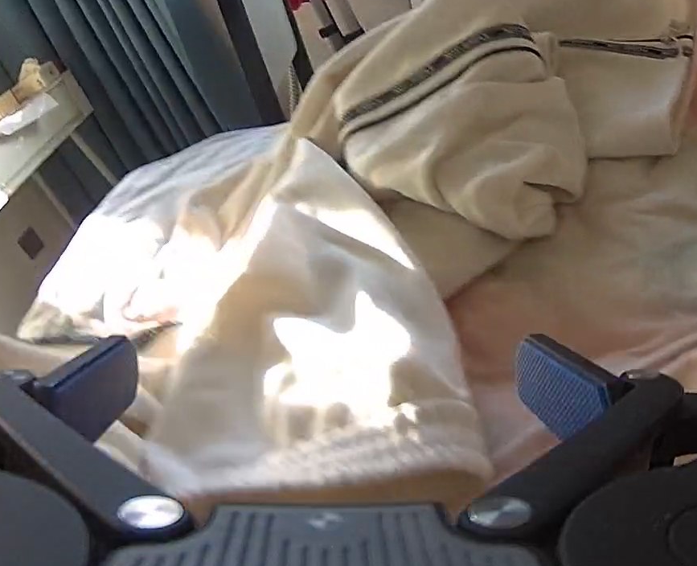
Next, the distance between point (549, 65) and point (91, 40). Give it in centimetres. Just about 172.3 cm.
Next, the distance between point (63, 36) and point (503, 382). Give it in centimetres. Just about 195.2 cm.
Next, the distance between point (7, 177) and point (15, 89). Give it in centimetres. Just about 42.3 cm.
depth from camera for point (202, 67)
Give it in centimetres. Point (202, 67) sits about 173.5 cm away.
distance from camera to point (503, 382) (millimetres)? Close to 357 mm.
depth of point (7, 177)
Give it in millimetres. About 1462 mm from the camera.
